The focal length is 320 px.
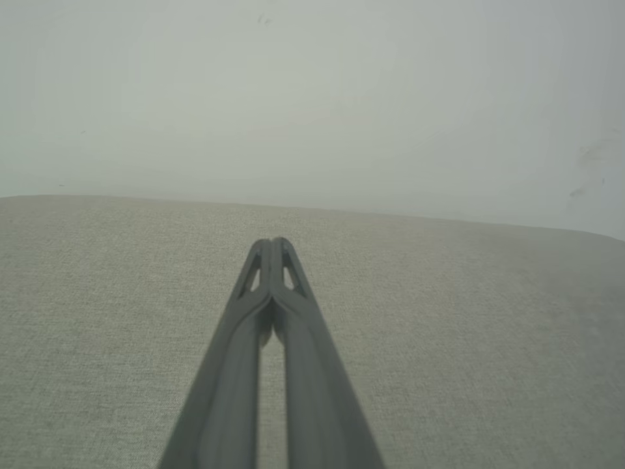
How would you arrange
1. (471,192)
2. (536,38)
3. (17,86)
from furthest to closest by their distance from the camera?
1. (471,192)
2. (536,38)
3. (17,86)

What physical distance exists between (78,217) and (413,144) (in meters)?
0.57

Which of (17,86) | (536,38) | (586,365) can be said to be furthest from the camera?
(536,38)

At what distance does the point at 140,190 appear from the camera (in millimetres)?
609

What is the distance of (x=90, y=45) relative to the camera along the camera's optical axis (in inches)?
18.48

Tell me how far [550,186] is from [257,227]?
0.69 metres

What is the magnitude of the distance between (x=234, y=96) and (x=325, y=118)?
16.7 centimetres

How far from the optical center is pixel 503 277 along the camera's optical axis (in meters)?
0.38

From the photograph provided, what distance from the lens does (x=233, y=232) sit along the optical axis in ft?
1.23

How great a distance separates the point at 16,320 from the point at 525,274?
499 millimetres

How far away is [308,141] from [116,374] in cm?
49.5

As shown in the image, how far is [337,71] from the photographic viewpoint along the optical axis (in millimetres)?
543

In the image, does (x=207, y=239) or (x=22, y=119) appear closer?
(x=207, y=239)

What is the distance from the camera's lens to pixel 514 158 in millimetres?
684

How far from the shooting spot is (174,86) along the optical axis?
519 millimetres

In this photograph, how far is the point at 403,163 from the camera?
2.140 feet

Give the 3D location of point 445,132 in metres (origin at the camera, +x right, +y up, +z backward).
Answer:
(0.257, 0.198, -0.631)

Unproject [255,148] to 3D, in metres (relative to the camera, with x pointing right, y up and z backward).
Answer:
(-0.106, 0.163, -0.593)

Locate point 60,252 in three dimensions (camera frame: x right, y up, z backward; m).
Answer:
(-0.251, -0.018, -0.299)

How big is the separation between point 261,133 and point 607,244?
1.953 feet

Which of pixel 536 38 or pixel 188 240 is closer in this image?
pixel 188 240

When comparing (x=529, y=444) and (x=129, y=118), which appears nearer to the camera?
(x=529, y=444)

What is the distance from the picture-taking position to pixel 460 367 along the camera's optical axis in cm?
25.5
